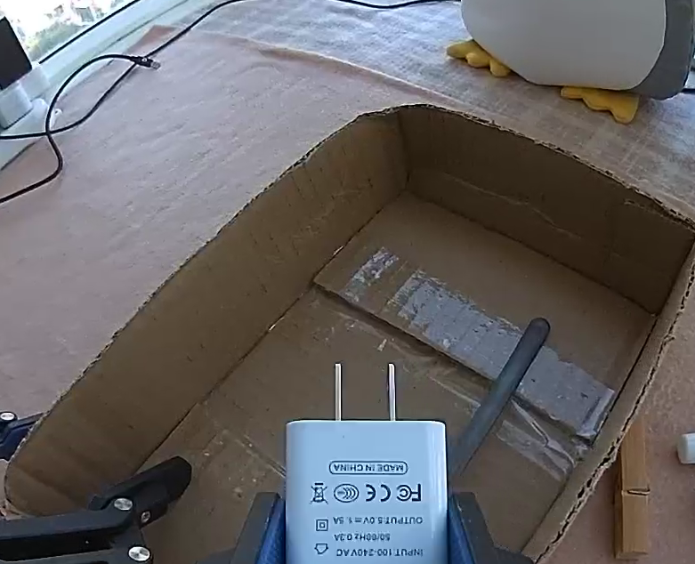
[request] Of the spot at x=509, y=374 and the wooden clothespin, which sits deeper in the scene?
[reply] spot at x=509, y=374
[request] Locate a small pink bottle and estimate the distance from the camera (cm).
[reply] Not in view.
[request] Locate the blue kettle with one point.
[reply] No blue kettle in view.
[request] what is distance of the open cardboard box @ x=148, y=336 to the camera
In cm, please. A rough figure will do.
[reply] 21
